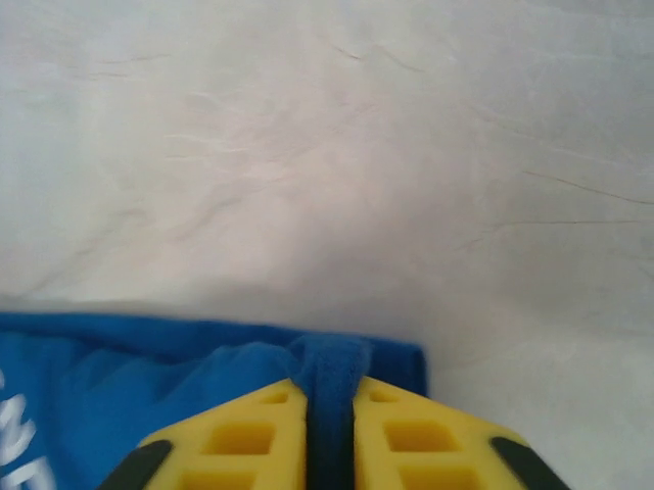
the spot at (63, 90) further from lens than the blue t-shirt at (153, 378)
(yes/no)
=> Yes
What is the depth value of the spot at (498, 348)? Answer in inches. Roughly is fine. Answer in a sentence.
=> The distance between the lens and the spot at (498, 348) is 5 inches.
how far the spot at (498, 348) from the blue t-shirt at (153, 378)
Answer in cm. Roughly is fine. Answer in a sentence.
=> The straight-line distance between the spot at (498, 348) and the blue t-shirt at (153, 378) is 14 centimetres.
